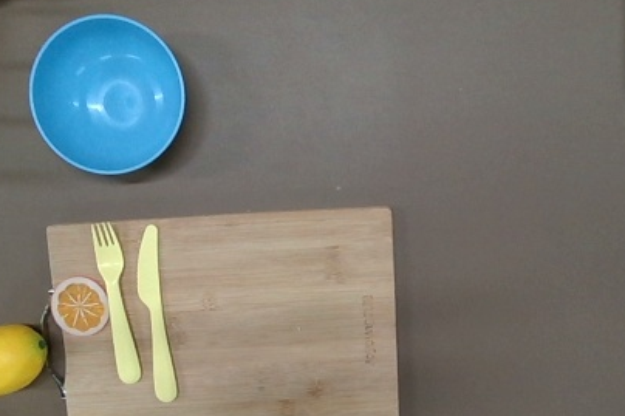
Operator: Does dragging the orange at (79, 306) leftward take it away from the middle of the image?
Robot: yes
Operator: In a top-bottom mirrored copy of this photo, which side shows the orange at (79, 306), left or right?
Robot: left
